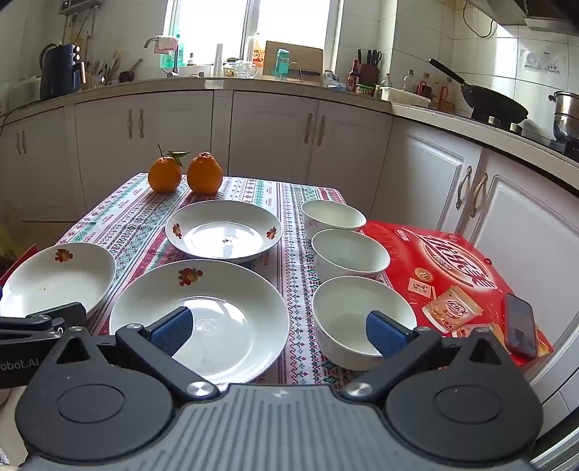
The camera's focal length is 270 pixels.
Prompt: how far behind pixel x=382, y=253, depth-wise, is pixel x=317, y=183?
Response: 93.7 centimeters.

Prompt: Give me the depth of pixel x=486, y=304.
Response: 38.2 centimeters.

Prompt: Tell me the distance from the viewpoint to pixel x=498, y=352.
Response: 6.0 centimeters.

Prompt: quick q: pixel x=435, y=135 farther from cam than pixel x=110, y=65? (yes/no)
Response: No.

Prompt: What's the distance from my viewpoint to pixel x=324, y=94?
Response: 103.2 centimeters.

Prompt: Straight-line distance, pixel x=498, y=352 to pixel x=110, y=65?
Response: 198.8 centimeters.

